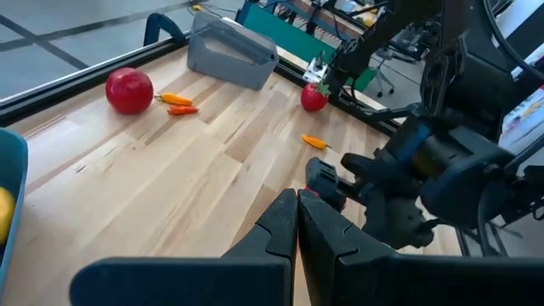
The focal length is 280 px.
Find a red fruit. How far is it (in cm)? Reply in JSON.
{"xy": [129, 86], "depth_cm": 40.9}
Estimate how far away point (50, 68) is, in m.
1.63
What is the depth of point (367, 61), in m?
0.64
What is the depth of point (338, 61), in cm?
68.0
